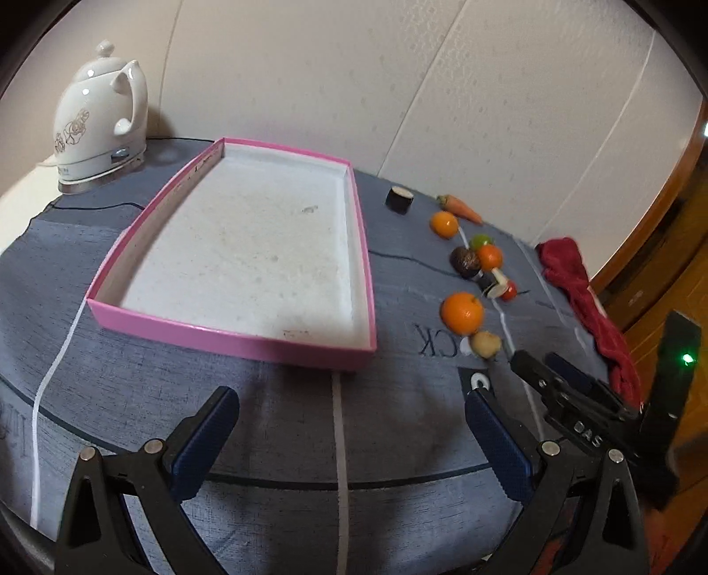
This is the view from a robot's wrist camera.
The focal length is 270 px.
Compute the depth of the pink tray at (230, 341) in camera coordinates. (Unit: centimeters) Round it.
14 centimeters.
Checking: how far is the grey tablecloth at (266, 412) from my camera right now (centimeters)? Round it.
14 centimeters.
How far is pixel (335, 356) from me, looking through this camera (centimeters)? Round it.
16 centimeters.
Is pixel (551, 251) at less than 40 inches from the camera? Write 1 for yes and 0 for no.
1
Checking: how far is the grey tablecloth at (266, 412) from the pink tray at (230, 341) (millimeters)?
45 millimeters.
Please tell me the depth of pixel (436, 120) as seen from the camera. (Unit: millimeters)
329 millimeters.
